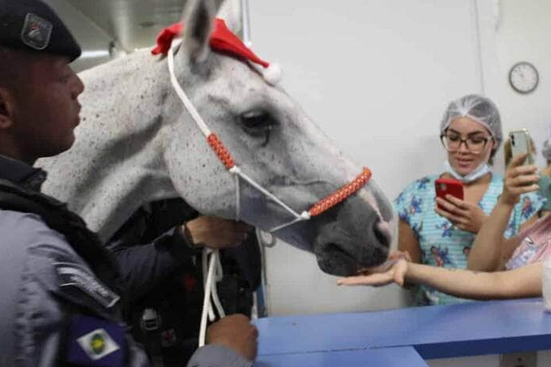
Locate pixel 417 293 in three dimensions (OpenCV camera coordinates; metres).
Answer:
(0.49, 0.37, 1.90)

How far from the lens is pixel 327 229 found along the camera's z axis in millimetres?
1130

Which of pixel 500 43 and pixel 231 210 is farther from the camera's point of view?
pixel 500 43

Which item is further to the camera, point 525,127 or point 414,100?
point 525,127

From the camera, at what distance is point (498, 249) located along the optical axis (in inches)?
64.3

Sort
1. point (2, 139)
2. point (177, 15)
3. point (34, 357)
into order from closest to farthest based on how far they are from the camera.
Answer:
point (34, 357), point (2, 139), point (177, 15)

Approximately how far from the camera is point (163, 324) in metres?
1.25

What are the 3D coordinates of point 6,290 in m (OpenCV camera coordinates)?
(-0.25, 0.10, 0.51)

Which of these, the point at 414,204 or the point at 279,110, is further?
the point at 414,204

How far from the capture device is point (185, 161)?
1.10 metres

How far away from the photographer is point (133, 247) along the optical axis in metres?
1.16

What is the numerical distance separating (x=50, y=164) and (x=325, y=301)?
1.25 m

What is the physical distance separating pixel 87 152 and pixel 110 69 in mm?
193

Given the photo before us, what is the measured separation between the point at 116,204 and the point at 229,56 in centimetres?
38

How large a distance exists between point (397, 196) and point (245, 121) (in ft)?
3.66

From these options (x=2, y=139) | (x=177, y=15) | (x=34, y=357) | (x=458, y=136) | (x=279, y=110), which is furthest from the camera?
(x=177, y=15)

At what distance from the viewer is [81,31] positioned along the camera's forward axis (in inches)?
169

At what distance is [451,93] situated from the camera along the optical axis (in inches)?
81.1

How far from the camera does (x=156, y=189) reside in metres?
1.18

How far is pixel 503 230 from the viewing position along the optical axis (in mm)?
1630

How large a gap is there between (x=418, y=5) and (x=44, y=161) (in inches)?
58.9

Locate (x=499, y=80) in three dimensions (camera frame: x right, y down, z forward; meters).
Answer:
(0.85, -0.39, 2.09)

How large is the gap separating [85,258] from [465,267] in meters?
1.45
